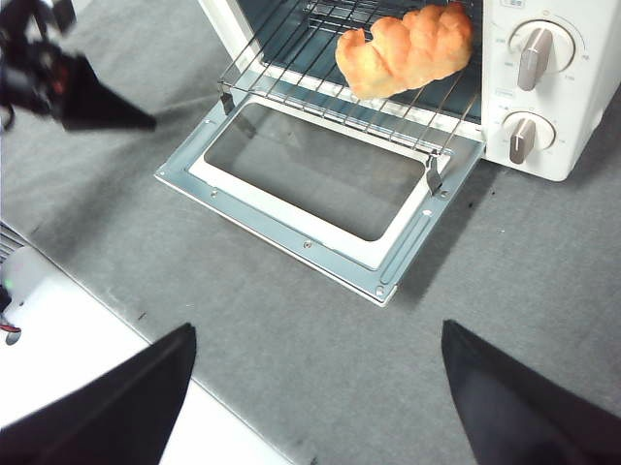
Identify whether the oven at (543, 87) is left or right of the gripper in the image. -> Right.
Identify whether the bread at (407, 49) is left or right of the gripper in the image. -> Right.
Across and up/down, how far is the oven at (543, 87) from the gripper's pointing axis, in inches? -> Right: 5.6 in, up: 2.2 in.
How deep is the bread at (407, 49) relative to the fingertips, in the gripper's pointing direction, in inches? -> 10.2 in.
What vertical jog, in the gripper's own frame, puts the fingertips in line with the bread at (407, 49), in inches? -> Up: 3.2 in.
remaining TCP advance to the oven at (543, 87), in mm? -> 190 mm.
